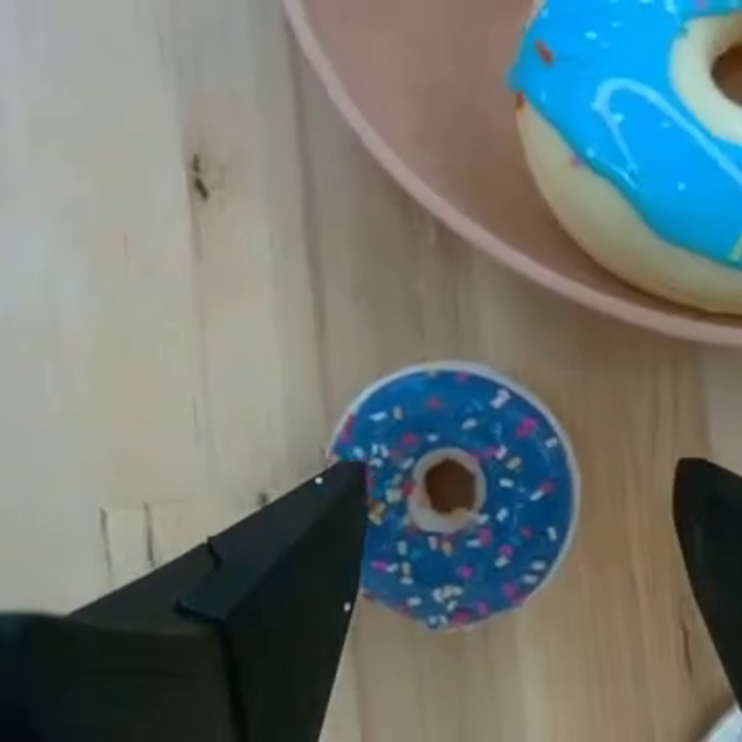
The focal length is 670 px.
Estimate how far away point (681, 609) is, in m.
0.128
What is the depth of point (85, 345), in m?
0.144
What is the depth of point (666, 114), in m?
0.098
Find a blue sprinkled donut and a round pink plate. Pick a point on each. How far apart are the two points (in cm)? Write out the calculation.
Blue sprinkled donut: at (456, 563), depth ≈ 11.6 cm
Round pink plate: at (411, 58), depth ≈ 12.8 cm
Gap across the image ≈ 9.4 cm
Depth gap = 12.8 - 11.6 = 1.2 cm
Distance = √(gap across the image² + depth gap²) = √(9.4² + 1.2²) = 9.5 cm
